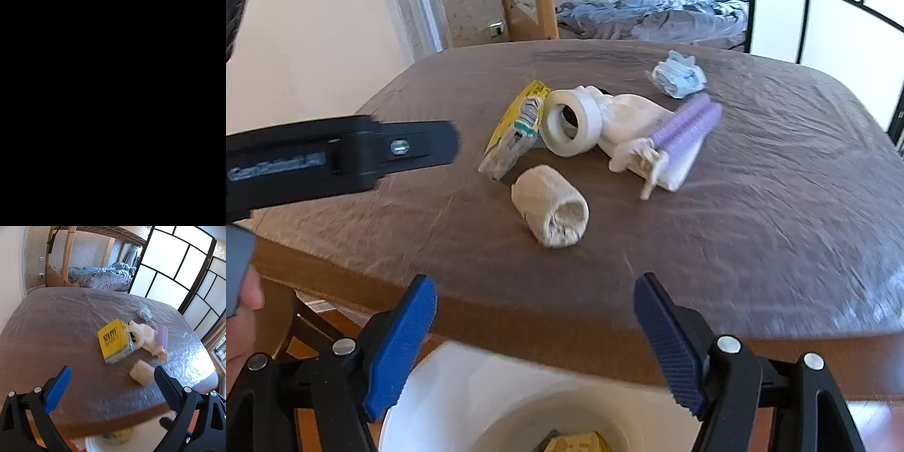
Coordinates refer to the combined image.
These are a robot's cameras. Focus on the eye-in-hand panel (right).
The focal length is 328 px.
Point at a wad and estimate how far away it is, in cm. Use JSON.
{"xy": [553, 208], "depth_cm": 18.0}
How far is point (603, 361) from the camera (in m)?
0.148
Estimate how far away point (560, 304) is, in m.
0.173
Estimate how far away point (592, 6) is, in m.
2.080
